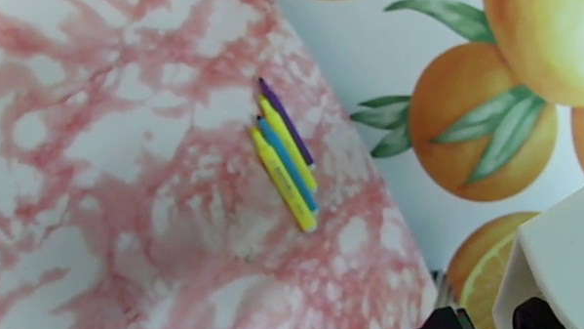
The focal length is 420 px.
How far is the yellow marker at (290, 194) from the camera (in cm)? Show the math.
True size ≈ 12.2 cm
Opposite edges: (252, 129), (312, 230)
Size in the image = √((312 − 252)² + (230 − 129)²) = 117 px
Depth = focal length × true size ÷ size in the image = 420 × 12.2 ÷ 117 = 43.8 cm
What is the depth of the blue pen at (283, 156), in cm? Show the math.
True size ≈ 11.7 cm
Opposite edges: (258, 116), (317, 209)
Size in the image = √((317 − 258)² + (209 − 116)²) = 110 px
Depth = focal length × true size ÷ size in the image = 420 × 11.7 ÷ 110 = 44.7 cm
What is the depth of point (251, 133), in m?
0.431
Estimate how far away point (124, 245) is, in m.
0.279
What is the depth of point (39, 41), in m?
0.289
